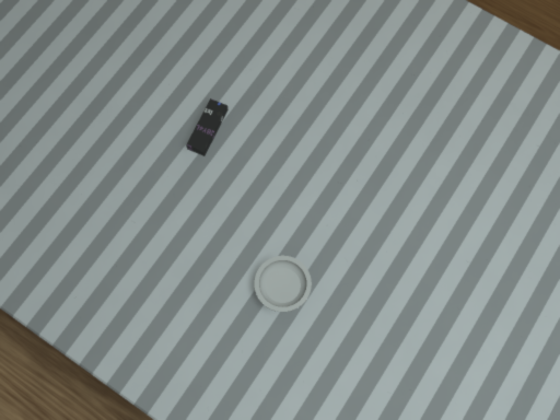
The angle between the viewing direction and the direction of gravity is 18°.
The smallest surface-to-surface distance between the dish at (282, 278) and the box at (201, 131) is 136 mm.
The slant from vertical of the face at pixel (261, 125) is 90°.
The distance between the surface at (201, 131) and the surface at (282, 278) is 180 mm.
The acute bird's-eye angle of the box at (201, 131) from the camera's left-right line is 66°.
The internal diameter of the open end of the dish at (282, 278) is 48 mm.
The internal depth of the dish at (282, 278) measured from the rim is 10 mm.
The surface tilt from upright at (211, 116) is 90°.
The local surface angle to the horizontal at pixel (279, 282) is 0°.
